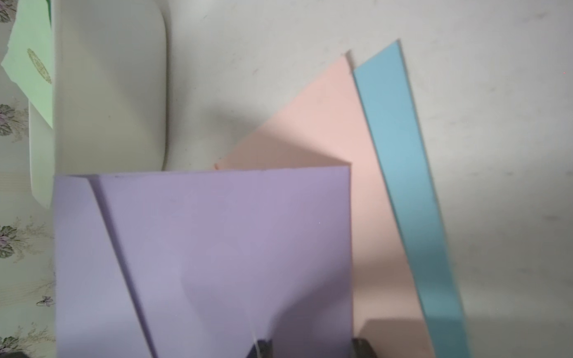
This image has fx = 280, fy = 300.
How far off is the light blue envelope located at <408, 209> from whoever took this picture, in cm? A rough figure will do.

8 cm, roughly.

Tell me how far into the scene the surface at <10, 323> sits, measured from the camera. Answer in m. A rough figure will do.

0.59 m from the camera.

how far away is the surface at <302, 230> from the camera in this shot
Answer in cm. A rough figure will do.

10 cm.

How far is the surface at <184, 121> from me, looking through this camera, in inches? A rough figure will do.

The camera is 8 in from the surface at <184, 121>.

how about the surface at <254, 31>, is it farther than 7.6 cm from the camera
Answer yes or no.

Yes

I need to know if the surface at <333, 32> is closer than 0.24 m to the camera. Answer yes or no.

Yes

